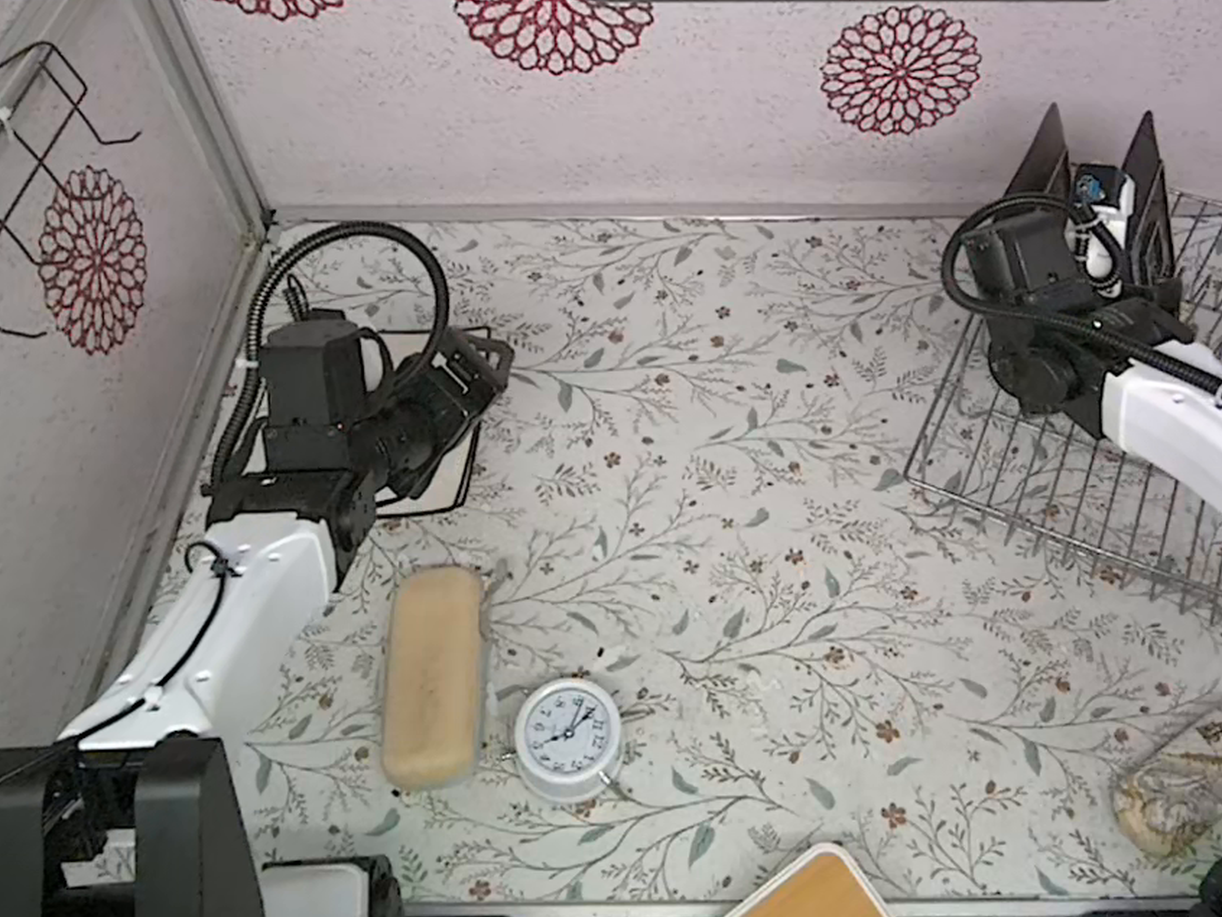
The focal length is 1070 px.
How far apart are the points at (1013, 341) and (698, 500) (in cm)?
39.5
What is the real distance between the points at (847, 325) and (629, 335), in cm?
23.1
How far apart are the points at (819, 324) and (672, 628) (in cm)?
36.8
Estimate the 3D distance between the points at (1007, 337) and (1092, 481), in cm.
35.6
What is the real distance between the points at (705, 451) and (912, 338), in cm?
25.9
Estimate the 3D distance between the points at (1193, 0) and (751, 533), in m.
0.688
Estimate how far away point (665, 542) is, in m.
0.979
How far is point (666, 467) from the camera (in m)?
1.031
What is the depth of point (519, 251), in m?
1.203
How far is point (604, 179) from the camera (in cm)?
125.2
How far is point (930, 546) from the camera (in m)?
0.976
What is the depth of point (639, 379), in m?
1.092
